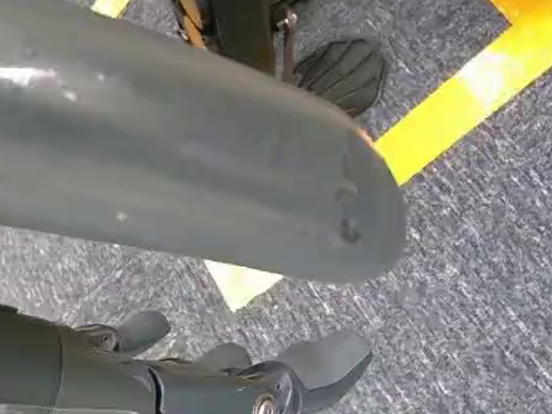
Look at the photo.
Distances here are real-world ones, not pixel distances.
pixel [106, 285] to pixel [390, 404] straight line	48.8cm
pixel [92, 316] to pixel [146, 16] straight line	51.4cm
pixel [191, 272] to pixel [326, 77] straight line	34.0cm
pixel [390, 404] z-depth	64.5cm
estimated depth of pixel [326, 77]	70.9cm
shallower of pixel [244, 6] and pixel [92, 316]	pixel [244, 6]
